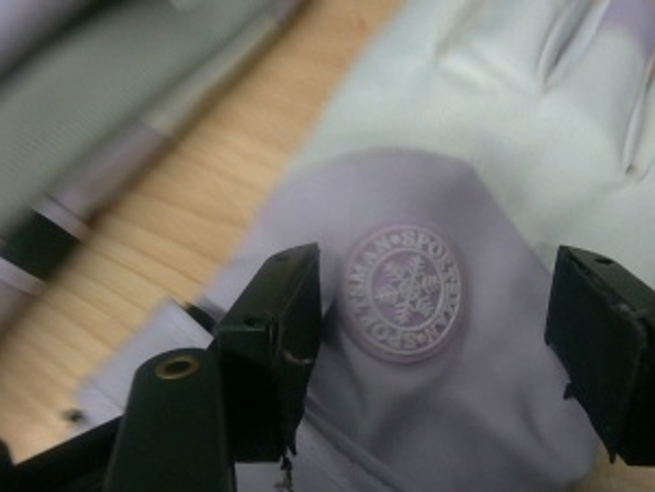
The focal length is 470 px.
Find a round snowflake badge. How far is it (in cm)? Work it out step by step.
Pixel: (403, 288)
Endpoints: (344, 293), (462, 293)
Size in the image = 462 − 344 = 118 px
Real size ≈ 2.9 cm
Depth = focal length × real size ÷ size in the image = 470 × 2.9 ÷ 118 = 11.6 cm
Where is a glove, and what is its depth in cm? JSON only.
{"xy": [503, 146], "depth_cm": 15.3}
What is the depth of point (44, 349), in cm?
14.3
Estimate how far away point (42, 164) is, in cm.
13.8
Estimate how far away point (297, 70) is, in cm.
18.3
